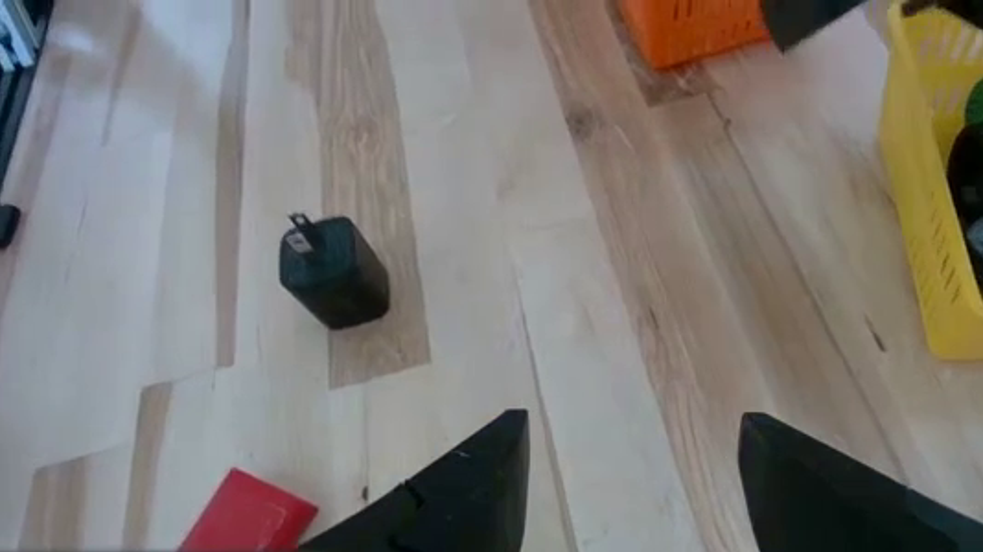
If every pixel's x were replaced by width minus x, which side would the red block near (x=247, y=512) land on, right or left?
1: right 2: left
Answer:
1
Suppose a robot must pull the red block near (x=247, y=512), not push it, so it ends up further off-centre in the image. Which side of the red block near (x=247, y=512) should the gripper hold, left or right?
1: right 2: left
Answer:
2
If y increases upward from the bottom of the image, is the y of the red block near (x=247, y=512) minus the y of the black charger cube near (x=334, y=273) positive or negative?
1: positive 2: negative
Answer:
2
